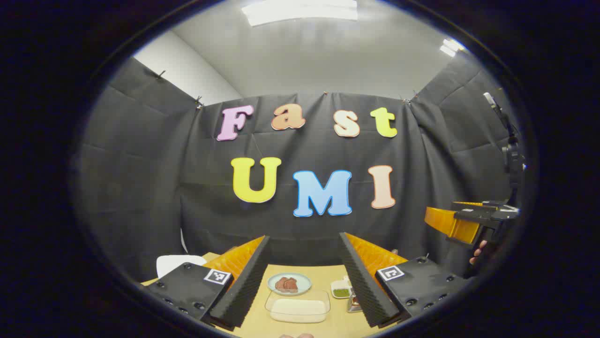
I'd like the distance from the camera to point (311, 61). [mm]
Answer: approx. 1734 millimeters
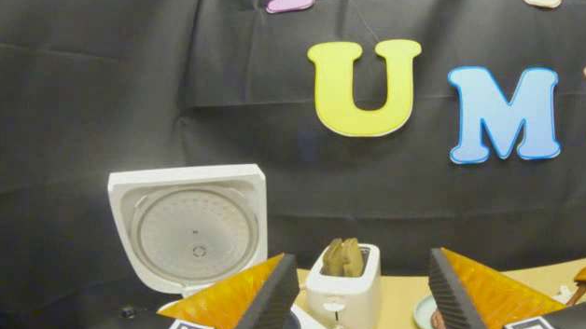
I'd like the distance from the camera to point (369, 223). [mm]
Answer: approx. 912 millimeters
